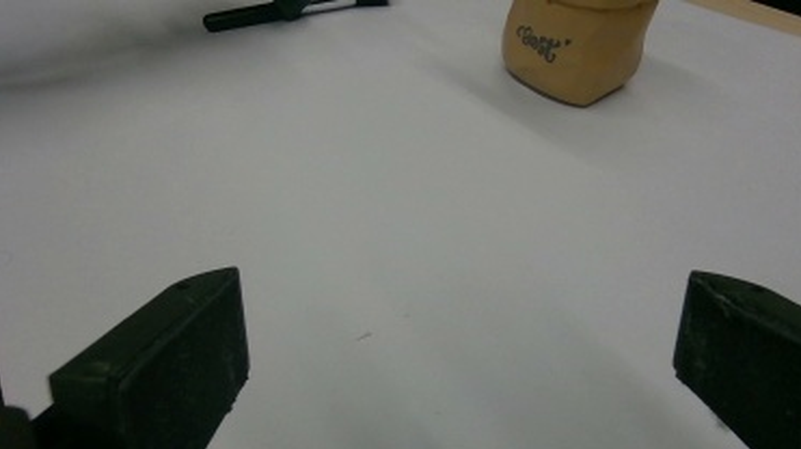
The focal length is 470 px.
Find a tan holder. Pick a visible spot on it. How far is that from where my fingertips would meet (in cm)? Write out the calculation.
Where the fingertips would meet: at (457, 294), depth ≈ 11.2 cm
Tan holder: at (581, 50), depth ≈ 25.5 cm
Forward = object depth - fingertip depth = 25.5 - 11.2 = 14.3 cm
Right of the fingertips ≈ 8.0 cm
Down from the fingertips ≈ -12.3 cm
Distance = √(forward² + right² + down²) = √(14.3² + 8.0² + (-12.3)²) = 20.5 cm
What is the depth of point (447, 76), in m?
0.309
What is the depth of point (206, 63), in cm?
32.7
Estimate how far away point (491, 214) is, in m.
0.224
